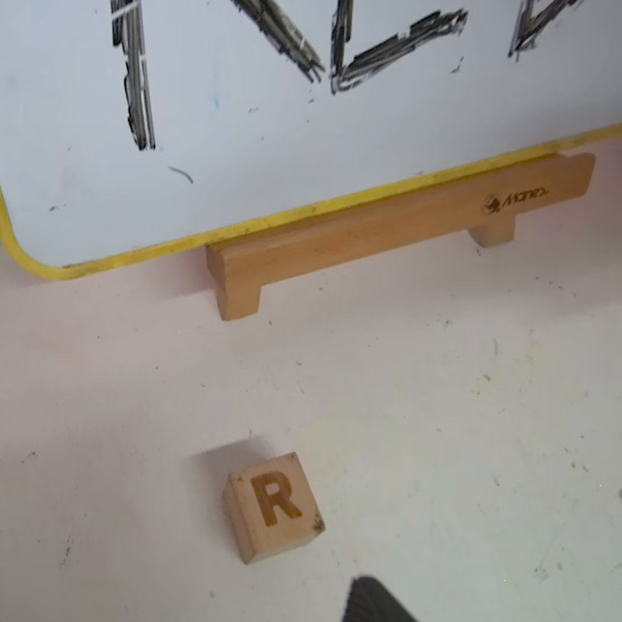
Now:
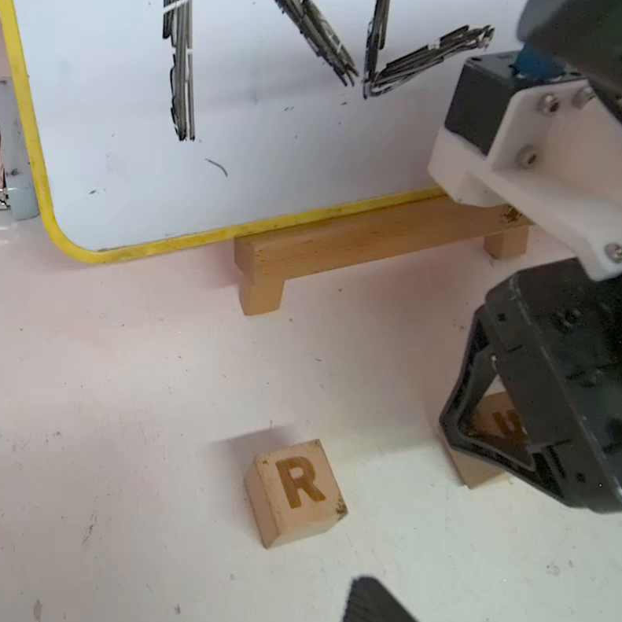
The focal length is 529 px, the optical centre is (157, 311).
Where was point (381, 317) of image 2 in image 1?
[363, 315]
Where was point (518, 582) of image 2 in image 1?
[505, 587]
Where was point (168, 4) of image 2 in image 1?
[116, 10]
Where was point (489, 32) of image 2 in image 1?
[463, 16]
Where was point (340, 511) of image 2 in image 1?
[317, 527]
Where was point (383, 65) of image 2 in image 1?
[350, 58]
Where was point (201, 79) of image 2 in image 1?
[157, 85]
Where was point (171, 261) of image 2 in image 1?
[146, 267]
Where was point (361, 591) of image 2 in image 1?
on the gripper
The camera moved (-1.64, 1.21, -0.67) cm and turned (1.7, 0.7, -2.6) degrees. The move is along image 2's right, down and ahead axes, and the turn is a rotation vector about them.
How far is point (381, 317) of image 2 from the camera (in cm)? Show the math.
In image 1: (363, 315)
Lens distortion: small
With the camera's turn undone = (363, 315) rotated by (-1.7, -0.7, 2.6) degrees = (355, 340)
Shift in x = 355 - 381 = -26 px
Pixels from centre = 355 - 157 = 198 px
Depth = (focal length * move right - pixels from centre * move ahead) / shift = (529 * (-1.64) - 198 * (-0.67)) / (-26) = (-867.56 - (-132.66)) / (-26) = -734.9 / (-26) = 28.3 cm
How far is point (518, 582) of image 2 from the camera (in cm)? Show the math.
In image 1: (505, 587)
Lens distortion: small, but non-square pixels can throw off triangulation
Depth: about 21.7 cm
